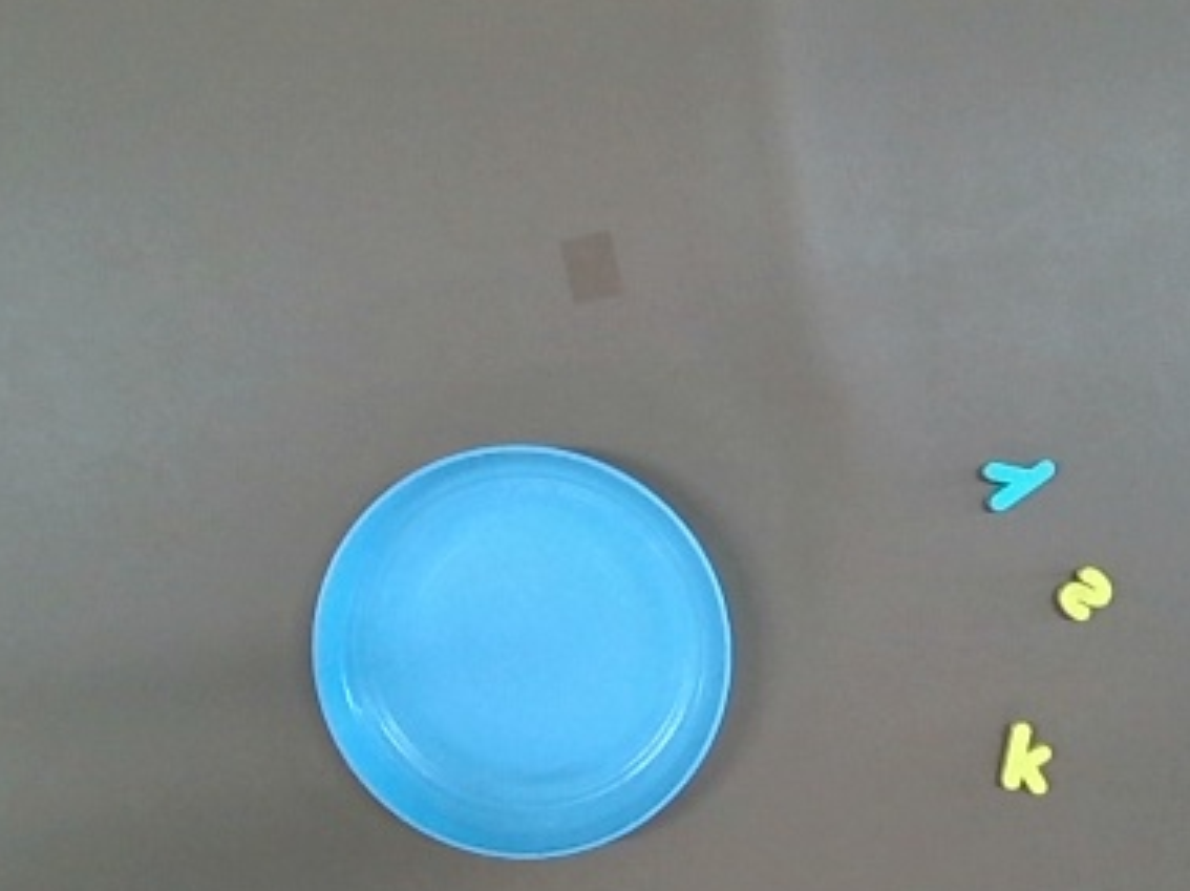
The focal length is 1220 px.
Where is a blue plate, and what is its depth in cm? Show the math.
Position in the image: (524, 618)
Edge pixels: (313, 653), (728, 653)
Span in the image = 728 − 313 = 415 px
Physical span ≈ 19.7 cm
Depth = focal length × physical span ÷ span in the image = 1220 × 19.7 ÷ 415 = 57.9 cm
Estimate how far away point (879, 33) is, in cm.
56.3
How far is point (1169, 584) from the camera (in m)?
0.590
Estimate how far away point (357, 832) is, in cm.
61.1
